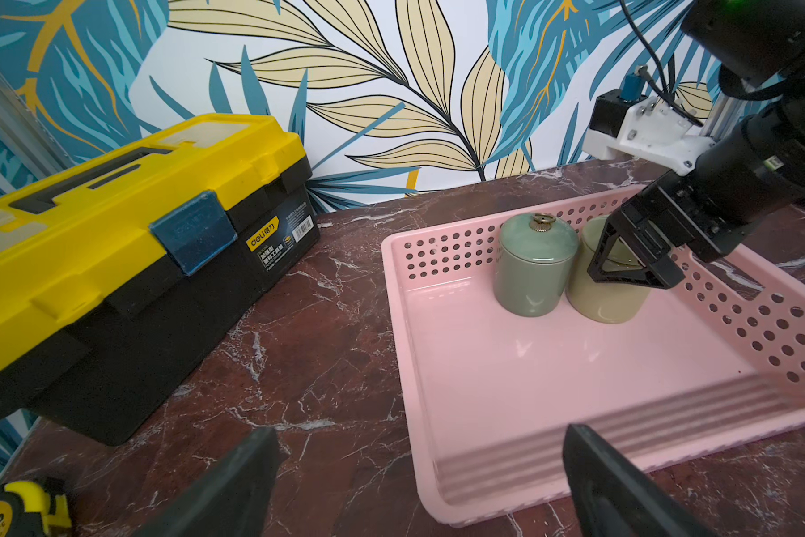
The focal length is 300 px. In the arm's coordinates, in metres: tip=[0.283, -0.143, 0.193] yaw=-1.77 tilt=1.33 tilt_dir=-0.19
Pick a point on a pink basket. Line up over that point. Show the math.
Pink basket: pixel (722, 370)
Going straight down, the gripper lands at: (429, 523)
Error right in the image ≈ 0.282 m
Error up in the image ≈ 0.118 m
Image right, in the arm's axes = (cos(yaw), sin(yaw)) = (cos(-1.77), sin(-1.77)) = (-0.198, -0.980)
Image up, in the arm's axes = (-sin(yaw), cos(yaw)) = (0.980, -0.198)
Move = error right · image right + error up · image up = 0.282 · (-0.198, -0.980) + 0.118 · (0.980, -0.198) = (0.060, -0.300) m
Goal = tip + move = (0.283, -0.143) + (0.060, -0.300) = (0.343, -0.443) m
Distance to move = √(0.060² + (-0.300)²) = 0.306 m
Already lined up (within 0.02 m)? 0.306 ≥ 0.02, so no
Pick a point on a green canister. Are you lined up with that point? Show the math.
Green canister: pixel (538, 243)
Going straight down, the gripper lands at: (429, 523)
Error right in the image ≈ 0.115 m
Error up in the image ≈ 0.205 m
Image right, in the arm's axes = (cos(yaw), sin(yaw)) = (cos(-1.77), sin(-1.77)) = (-0.198, -0.980)
Image up, in the arm's axes = (-sin(yaw), cos(yaw)) = (0.980, -0.198)
Move = error right · image right + error up · image up = 0.115 · (-0.198, -0.980) + 0.205 · (0.980, -0.198) = (0.178, -0.153) m
Goal = tip + move = (0.283, -0.143) + (0.178, -0.153) = (0.461, -0.296) m
Distance to move = √(0.178² + (-0.153)²) = 0.235 m
Lined up (within 0.02 m)? 0.235 ≥ 0.02, so no
